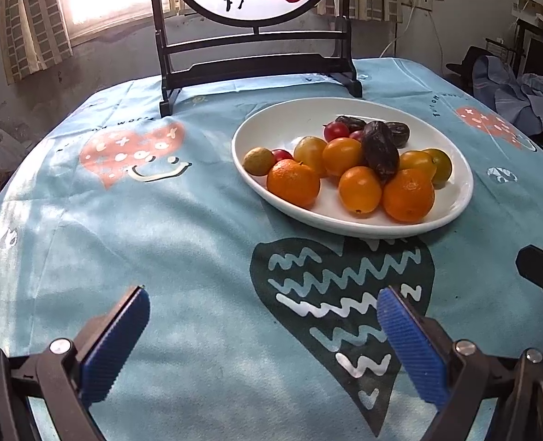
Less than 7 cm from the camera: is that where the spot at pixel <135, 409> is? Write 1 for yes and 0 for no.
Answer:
0
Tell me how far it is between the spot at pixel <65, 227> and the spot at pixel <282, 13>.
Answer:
about 46.9 cm
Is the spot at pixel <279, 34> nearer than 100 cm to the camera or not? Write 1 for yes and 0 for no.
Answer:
1
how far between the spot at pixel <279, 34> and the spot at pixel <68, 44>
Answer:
about 91.9 cm
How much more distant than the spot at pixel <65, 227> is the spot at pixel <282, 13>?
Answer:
about 16.2 cm
